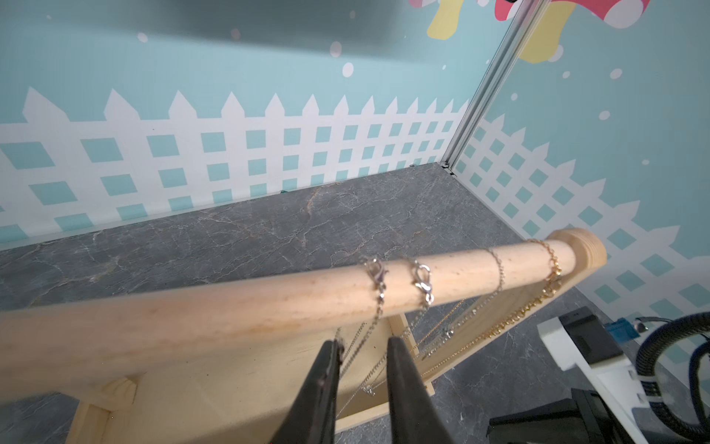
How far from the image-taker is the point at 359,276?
0.080 metres

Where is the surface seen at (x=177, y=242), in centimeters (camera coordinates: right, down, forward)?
(-24.8, 3.5, 34.0)

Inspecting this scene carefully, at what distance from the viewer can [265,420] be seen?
23.8cm

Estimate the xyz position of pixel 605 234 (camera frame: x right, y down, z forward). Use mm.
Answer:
(493, 35, 493)

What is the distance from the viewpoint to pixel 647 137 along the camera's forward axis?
16.69 inches

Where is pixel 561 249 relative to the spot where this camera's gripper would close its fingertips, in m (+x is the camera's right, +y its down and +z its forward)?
(0.098, -0.035, 0.024)

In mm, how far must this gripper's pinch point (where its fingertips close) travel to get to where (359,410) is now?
221

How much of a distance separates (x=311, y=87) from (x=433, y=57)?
0.843 feet

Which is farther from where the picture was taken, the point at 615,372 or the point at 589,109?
the point at 589,109

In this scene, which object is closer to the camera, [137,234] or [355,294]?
[355,294]

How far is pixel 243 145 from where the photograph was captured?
0.392 m

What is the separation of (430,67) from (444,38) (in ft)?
0.162

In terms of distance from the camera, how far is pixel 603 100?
458 millimetres

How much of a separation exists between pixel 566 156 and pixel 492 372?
17.61 inches

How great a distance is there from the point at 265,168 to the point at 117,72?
0.687 feet

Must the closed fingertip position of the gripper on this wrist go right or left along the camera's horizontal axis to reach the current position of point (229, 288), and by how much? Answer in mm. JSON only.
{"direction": "left", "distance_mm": 35}

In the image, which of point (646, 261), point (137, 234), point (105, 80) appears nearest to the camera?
point (105, 80)

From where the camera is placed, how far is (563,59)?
49.3 cm

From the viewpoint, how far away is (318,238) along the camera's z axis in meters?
0.407

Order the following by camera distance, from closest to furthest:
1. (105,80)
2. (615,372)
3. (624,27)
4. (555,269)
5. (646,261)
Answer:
(555,269), (615,372), (105,80), (624,27), (646,261)

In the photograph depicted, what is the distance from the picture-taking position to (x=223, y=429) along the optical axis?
22.8 cm

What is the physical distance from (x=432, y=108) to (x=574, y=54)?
0.271m

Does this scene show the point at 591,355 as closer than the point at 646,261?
Yes

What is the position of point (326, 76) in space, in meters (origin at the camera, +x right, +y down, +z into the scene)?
(-0.050, -0.207, 0.395)

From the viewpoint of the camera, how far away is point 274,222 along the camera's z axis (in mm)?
406

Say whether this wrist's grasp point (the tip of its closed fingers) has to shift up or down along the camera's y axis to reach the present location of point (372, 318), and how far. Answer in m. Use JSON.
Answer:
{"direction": "up", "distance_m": 0.020}

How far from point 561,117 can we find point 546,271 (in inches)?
22.23
